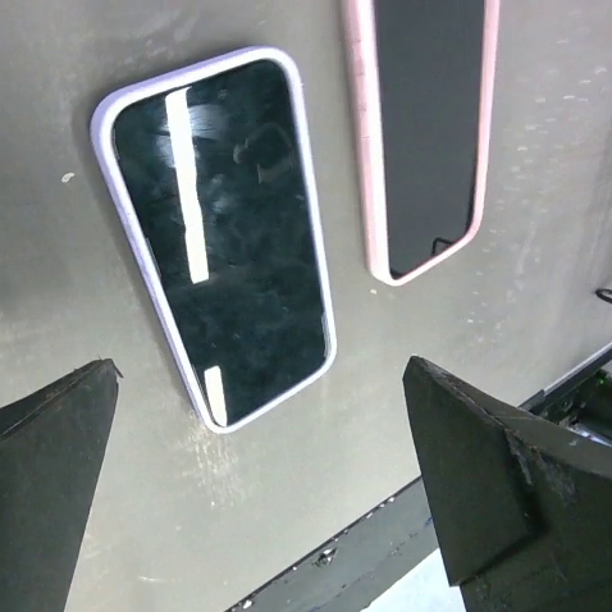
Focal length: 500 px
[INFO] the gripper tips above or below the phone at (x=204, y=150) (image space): below
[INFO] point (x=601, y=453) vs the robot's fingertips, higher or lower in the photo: lower
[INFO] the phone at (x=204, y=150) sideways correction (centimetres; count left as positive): 1.9
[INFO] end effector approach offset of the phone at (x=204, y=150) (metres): 0.069
